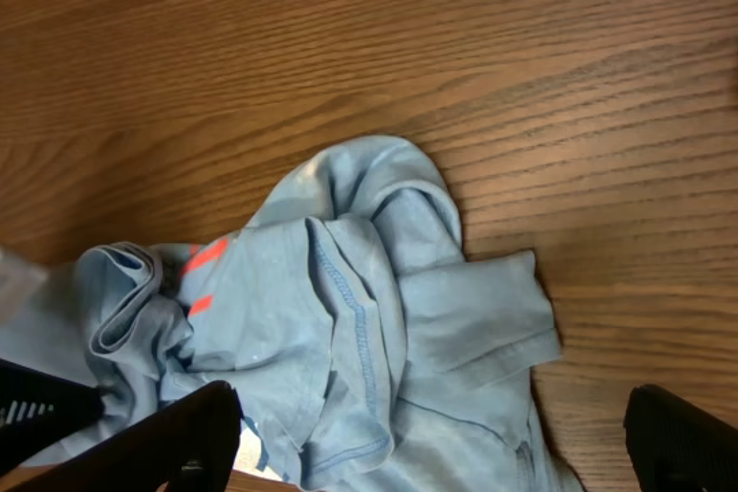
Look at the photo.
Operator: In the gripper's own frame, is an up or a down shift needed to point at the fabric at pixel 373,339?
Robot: Down.
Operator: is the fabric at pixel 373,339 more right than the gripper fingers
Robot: No.
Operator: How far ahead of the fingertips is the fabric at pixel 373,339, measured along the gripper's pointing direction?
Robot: 12.1 centimeters.
